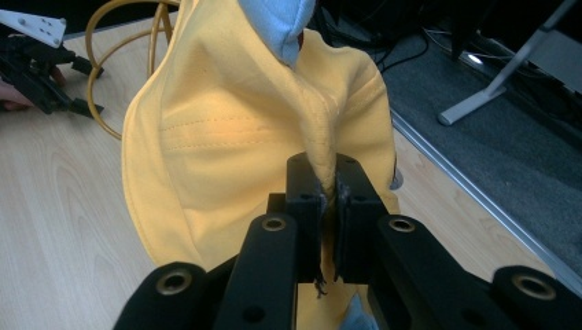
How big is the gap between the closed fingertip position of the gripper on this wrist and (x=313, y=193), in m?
0.03

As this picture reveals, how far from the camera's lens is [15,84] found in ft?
1.27

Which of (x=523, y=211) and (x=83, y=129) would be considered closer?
(x=83, y=129)

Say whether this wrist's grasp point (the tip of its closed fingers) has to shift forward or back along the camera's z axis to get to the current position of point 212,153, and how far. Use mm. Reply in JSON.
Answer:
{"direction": "forward", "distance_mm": 25}

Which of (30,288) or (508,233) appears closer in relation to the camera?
(30,288)

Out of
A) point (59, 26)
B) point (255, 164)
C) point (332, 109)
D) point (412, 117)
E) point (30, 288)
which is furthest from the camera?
point (412, 117)

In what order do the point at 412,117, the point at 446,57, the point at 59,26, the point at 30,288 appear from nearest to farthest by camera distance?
the point at 30,288 < the point at 59,26 < the point at 412,117 < the point at 446,57

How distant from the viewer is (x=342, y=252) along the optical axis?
83 millimetres

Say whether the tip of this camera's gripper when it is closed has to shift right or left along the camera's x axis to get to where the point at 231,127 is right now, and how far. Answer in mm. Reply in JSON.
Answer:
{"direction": "left", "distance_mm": 35}

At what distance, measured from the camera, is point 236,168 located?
0.13m

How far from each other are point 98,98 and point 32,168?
0.14m

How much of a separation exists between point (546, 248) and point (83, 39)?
5.127 feet

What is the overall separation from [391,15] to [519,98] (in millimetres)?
819

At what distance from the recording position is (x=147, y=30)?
0.58m

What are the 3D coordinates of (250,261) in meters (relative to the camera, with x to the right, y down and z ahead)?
(-0.008, 0.020, 0.061)

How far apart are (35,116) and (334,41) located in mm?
1496

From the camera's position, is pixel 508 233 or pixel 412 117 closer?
pixel 508 233

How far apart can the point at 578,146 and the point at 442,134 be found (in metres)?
0.68

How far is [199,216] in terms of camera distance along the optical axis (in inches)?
6.12

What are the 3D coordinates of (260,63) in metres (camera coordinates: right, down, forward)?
(-0.010, -0.034, 0.098)

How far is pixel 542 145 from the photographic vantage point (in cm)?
140.2

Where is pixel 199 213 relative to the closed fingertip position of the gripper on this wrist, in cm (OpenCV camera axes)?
(-5.6, 1.7, 4.3)

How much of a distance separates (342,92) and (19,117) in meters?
0.54

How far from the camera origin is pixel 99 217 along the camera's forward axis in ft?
1.24

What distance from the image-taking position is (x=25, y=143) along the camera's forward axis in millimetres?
420

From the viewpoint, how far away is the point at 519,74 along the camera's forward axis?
5.530ft

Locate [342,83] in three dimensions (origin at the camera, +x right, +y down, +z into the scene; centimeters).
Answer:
(2.0, -3.2, 11.5)
